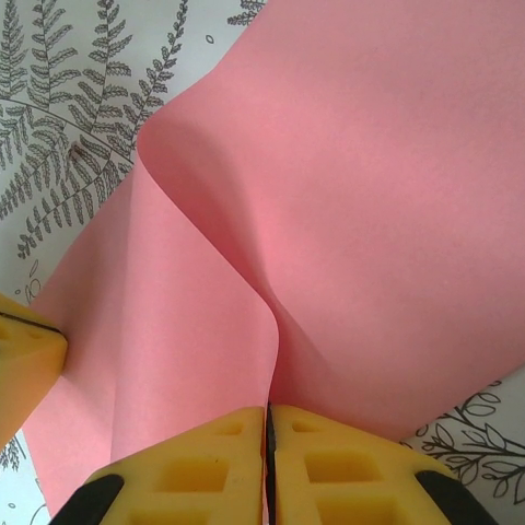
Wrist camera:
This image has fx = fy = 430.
**Question:** What is the separation between the fingertips and the paper located at (400, 220) (centimetres)?
**Answer:** 5.2 cm.

